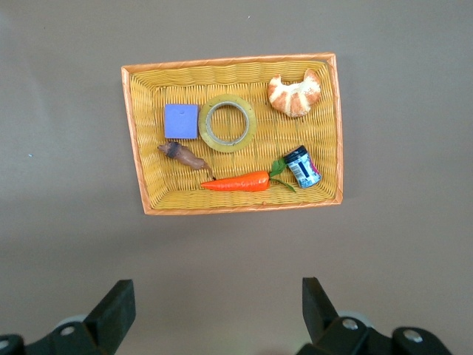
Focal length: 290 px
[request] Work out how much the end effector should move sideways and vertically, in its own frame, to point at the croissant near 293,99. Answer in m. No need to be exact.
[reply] right by 0.12 meters / up by 0.16 meters
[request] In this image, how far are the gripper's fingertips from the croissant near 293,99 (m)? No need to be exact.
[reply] 0.44 meters
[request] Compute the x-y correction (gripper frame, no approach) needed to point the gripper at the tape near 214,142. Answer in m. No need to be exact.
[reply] left by 0.03 meters / up by 0.08 meters
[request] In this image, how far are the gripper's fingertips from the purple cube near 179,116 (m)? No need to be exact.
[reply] 0.42 meters
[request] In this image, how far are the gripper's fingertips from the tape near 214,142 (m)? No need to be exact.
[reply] 0.42 meters
